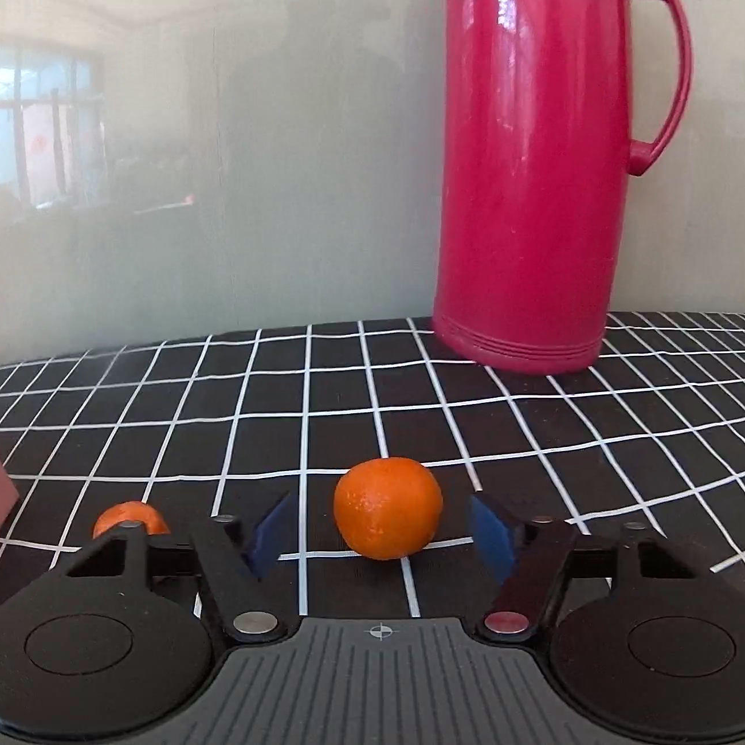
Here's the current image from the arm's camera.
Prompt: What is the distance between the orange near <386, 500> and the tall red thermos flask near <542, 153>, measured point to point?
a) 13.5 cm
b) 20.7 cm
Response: b

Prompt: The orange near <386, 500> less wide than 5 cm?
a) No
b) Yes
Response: b

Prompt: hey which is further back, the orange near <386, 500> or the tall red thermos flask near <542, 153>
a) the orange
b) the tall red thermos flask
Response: b

